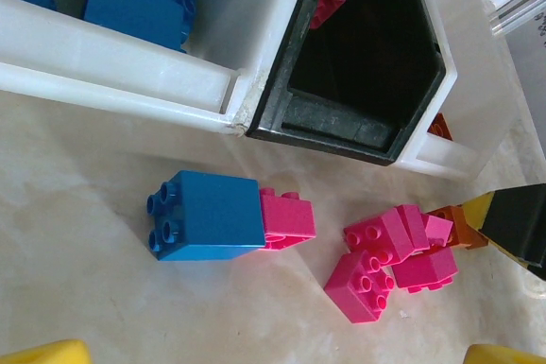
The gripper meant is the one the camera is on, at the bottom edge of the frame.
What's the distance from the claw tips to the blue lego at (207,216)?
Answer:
About 0.07 m.
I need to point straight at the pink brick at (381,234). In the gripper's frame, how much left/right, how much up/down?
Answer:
Move the gripper 0.06 m right and 0.03 m down.
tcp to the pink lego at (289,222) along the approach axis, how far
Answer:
It's 0.09 m.
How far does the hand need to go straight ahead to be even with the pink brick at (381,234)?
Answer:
Approximately 0.13 m.
